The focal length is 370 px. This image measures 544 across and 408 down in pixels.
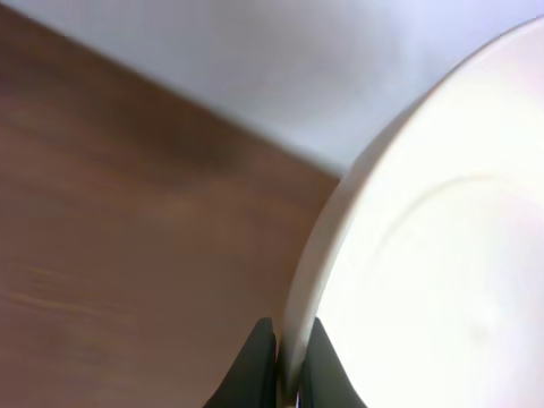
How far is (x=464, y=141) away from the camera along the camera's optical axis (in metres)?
0.134

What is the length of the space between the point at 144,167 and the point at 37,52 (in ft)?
0.476

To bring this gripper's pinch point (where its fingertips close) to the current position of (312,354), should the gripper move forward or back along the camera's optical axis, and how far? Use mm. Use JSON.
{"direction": "back", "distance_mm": 22}

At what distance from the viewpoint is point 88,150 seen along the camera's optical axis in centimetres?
34.7

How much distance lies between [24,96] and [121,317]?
8.53 inches

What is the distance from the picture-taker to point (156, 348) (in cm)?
32.3

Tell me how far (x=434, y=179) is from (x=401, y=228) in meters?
0.022

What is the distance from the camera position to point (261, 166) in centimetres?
44.2

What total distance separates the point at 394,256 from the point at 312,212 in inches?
12.81

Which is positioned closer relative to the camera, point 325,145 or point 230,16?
point 230,16

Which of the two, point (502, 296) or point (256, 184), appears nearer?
point (502, 296)

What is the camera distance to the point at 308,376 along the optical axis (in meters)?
0.066

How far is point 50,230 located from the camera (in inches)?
12.25

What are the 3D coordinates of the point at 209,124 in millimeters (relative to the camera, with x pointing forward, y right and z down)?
(423, -72, -92)

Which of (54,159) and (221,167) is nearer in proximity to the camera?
(54,159)

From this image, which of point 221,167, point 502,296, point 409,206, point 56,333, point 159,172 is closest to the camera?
point 409,206

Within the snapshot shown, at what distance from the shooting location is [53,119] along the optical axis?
34.0 cm

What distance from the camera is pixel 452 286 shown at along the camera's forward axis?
14.7 cm

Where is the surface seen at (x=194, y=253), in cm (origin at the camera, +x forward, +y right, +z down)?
(36.7, -7.7, 4.9)

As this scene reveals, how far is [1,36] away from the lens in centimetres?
33.9

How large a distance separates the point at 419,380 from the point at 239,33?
305 millimetres

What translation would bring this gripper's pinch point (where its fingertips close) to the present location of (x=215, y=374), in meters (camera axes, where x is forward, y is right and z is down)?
(0.246, -0.053, 0.123)

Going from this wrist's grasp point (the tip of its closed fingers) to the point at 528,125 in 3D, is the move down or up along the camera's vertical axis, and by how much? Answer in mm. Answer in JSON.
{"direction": "up", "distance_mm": 66}

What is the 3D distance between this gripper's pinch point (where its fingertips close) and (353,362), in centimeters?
5.2

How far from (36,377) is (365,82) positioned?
1.210 ft

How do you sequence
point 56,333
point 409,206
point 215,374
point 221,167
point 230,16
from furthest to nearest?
point 221,167 > point 215,374 > point 230,16 > point 56,333 > point 409,206

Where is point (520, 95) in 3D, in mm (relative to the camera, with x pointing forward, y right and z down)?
(132, 92, -40)
